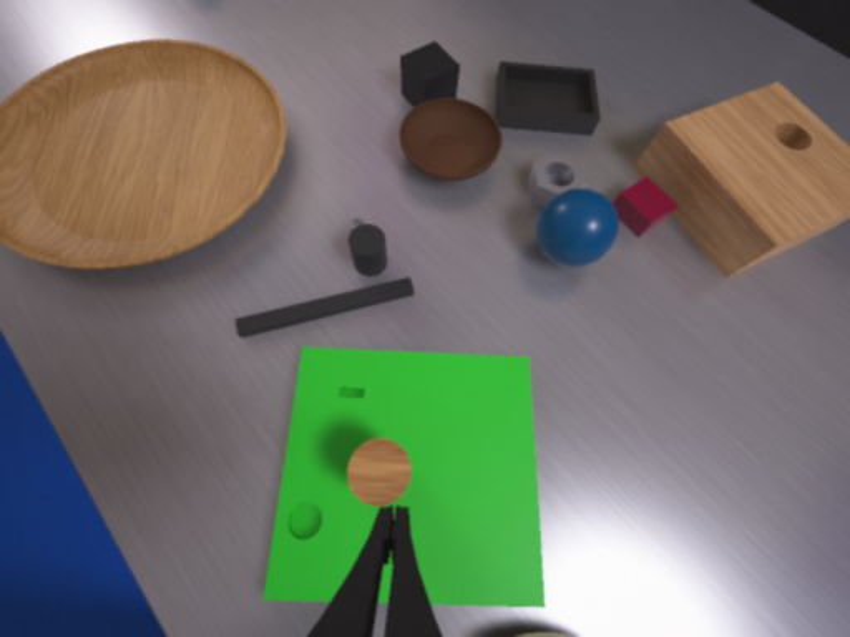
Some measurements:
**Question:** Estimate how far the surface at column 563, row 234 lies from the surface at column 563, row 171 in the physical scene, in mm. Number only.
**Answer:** 92

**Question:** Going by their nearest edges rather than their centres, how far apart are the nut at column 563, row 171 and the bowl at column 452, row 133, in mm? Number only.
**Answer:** 29

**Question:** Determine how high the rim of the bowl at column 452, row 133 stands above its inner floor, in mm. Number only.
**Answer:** 20

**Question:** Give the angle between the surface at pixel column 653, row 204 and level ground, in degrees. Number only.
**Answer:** 0

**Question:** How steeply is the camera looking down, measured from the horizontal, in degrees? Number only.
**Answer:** 68

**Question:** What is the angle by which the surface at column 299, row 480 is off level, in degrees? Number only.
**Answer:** 0

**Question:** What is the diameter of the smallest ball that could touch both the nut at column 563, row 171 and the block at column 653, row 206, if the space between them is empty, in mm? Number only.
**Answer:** 28

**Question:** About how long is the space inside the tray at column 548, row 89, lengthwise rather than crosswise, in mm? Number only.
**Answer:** 78

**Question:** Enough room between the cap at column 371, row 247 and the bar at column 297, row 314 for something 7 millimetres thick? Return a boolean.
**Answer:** true

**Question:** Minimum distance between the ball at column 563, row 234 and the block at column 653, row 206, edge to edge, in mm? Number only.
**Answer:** 32

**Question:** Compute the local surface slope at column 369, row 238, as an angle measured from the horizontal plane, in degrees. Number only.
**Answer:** 0

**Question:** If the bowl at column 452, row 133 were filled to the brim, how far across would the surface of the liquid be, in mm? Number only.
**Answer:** 82

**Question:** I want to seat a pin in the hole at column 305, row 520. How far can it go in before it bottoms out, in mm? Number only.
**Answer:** 7

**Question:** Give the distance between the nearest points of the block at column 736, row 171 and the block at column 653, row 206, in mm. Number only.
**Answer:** 11

